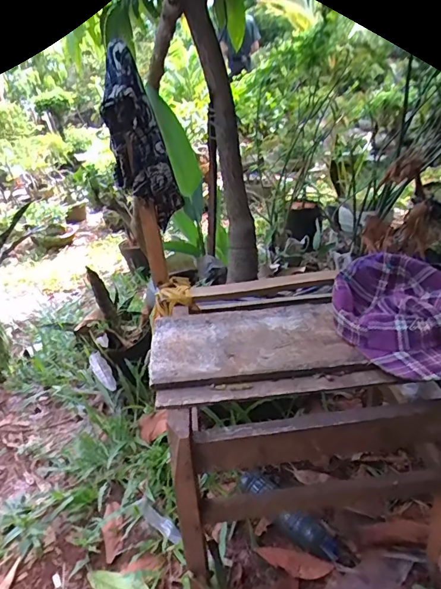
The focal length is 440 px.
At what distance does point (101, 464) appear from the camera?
3.348 ft

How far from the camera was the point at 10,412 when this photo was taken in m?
1.31

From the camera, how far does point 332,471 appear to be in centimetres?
95.4

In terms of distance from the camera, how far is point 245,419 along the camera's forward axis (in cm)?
99.0

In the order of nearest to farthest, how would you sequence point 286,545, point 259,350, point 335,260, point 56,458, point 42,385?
point 259,350 → point 286,545 → point 56,458 → point 42,385 → point 335,260

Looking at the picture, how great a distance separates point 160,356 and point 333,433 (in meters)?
0.27

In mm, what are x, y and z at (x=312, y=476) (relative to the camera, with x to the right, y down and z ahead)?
(203, 399, 954)

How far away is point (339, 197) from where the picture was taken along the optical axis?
2.49 meters

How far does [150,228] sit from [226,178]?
36.6 centimetres

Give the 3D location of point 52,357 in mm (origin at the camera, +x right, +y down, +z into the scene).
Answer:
(-562, 210, 1458)

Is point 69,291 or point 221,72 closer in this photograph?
point 221,72

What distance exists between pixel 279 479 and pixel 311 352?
446 millimetres

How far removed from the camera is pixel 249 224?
1.15m

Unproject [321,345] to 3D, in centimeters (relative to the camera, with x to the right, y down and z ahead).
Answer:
(15.1, 7.7, 65.4)

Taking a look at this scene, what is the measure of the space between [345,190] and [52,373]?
5.858 feet

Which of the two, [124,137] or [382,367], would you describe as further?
[124,137]

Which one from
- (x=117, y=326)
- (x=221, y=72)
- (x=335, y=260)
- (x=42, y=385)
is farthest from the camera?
(x=335, y=260)

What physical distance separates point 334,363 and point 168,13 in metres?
0.85

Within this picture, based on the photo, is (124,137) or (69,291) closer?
(124,137)

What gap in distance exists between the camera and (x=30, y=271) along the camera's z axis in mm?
2575

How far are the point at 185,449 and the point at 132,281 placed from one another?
1.59 m

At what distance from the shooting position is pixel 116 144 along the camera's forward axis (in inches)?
27.71

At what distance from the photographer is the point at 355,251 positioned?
186.1 centimetres
